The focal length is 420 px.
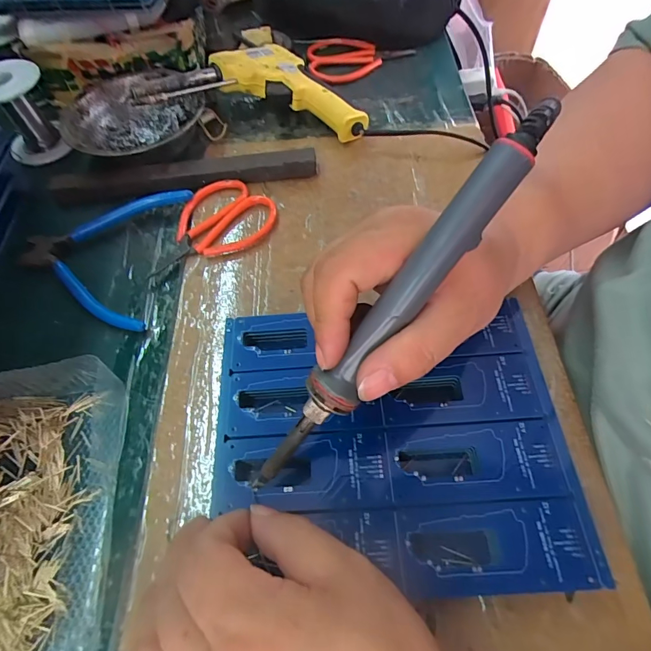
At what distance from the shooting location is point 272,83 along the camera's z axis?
38.9 cm

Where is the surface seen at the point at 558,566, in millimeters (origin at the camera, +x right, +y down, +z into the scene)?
(110, 114, 197)

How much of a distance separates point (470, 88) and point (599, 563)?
517mm

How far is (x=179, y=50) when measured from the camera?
0.399 metres

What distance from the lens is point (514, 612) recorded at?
20.4cm

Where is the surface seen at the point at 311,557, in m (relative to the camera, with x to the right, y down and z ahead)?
(-0.006, 0.094, 0.170)

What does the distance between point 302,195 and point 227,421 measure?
0.682 ft

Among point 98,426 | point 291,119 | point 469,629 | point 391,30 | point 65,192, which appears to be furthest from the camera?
point 391,30

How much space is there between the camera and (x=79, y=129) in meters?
0.381

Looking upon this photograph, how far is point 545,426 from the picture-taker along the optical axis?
0.231 metres

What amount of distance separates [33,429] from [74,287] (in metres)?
0.108

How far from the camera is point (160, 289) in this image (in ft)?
1.058

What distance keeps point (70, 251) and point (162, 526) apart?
234 millimetres

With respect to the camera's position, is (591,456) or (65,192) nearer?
(591,456)

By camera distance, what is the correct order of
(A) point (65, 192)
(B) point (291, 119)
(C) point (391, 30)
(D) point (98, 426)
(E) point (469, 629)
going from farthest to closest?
(C) point (391, 30) → (B) point (291, 119) → (A) point (65, 192) → (D) point (98, 426) → (E) point (469, 629)

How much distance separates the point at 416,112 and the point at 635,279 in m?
0.257

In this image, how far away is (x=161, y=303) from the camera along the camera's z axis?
315 millimetres

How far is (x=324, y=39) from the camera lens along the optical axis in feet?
1.529

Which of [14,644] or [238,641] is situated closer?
[238,641]

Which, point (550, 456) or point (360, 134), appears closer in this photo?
point (550, 456)

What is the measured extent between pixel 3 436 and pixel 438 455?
27.1 cm

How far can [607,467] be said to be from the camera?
0.769 feet

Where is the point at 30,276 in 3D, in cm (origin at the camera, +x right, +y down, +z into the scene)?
(-23.3, -3.9, 32.9)
